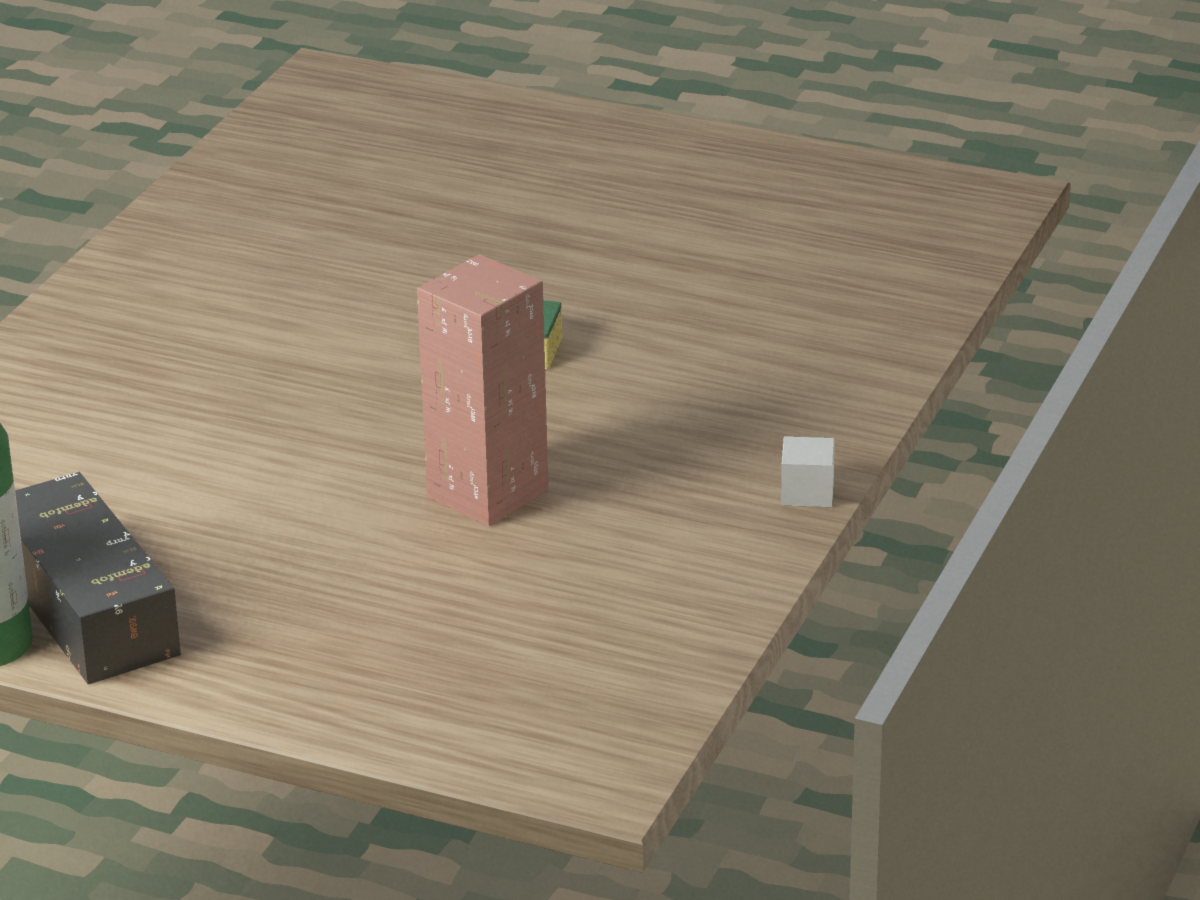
### is the point at (77, 741) behind the block near (807, 471) depth-wise
Yes

### Camera distance of the box near (93, 581)?
2.81 m

### What is the distance between the point at (501, 385) and the box near (93, 581), measured point to point?
0.37 m

### The point at (129, 642) from the block near (807, 471), distance?
0.58 m

### Identify whichever of the point at (501, 385) and the point at (176, 851) lies farther from the camera.
The point at (176, 851)

### Is it more than 5.2 m from the camera to the point at (514, 472)?
No

